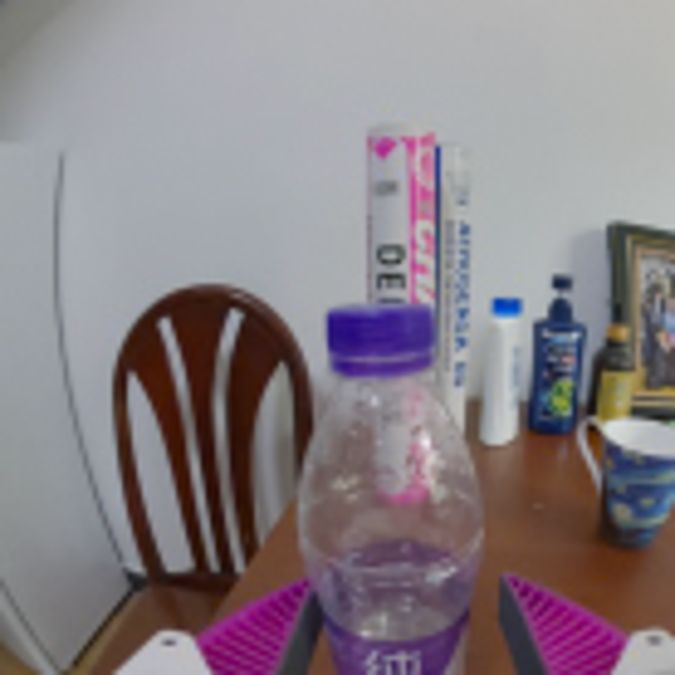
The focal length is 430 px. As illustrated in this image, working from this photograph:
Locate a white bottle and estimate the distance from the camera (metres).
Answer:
(501, 364), 0.531 metres

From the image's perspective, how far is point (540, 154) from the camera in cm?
66.6

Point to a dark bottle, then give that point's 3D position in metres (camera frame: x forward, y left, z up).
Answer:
(560,354), at (0.544, -0.309, -0.015)

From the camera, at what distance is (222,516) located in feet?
2.501

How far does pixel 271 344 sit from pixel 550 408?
0.447 m

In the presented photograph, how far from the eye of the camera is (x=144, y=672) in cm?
6.9

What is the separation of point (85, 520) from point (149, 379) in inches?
27.06

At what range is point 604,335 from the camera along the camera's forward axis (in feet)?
2.239

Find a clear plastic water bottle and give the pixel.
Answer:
[393, 535]

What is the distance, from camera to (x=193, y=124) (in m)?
0.817

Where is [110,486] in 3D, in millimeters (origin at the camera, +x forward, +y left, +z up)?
(1058, 681, -386)

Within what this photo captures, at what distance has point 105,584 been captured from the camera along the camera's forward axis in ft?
3.473

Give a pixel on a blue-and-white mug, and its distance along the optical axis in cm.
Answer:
(648, 476), 26.4 cm

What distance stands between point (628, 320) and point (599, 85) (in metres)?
0.485

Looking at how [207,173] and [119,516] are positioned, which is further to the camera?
[119,516]

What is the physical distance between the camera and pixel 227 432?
74.1 centimetres

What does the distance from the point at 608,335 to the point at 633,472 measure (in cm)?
34.8

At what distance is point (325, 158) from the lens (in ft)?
2.512

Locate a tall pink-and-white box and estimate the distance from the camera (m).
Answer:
(403, 227), 0.377 m

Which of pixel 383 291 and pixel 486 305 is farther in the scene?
pixel 486 305

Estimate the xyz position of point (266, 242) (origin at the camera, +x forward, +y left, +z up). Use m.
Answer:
(0.820, 0.142, 0.189)

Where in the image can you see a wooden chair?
(207, 413)
